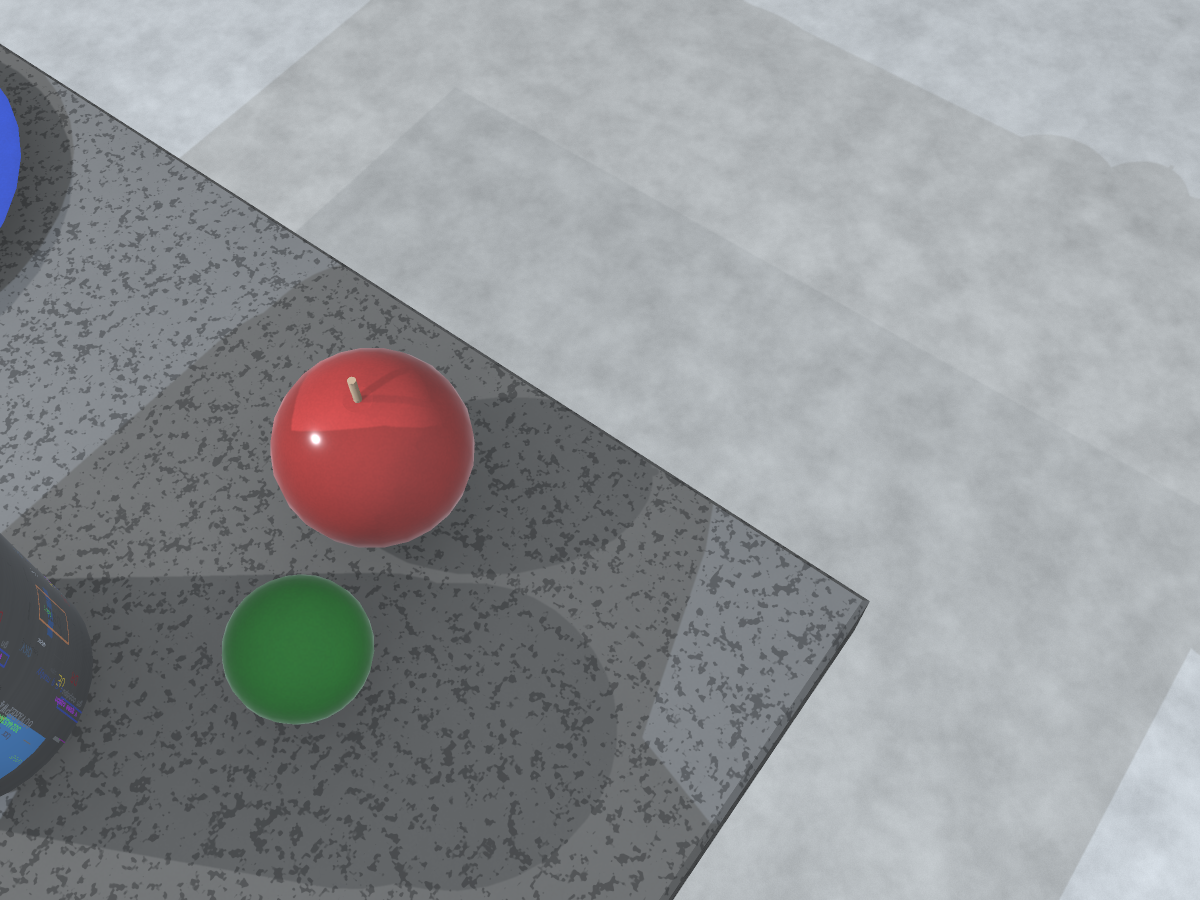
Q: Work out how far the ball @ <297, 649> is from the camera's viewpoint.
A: It's about 12.8 in away.
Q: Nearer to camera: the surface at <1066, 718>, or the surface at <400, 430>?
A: Going with the surface at <400, 430>.
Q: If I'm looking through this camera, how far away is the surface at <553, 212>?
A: It's 54.4 in away.
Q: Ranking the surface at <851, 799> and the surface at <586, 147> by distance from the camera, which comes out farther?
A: The surface at <586, 147>, by depth.
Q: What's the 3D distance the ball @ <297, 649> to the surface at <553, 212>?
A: I'd say 43.6 in.
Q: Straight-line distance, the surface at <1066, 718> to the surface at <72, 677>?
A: Looks like 37.9 in.
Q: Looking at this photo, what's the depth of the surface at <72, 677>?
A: Estimated at 13.6 in.
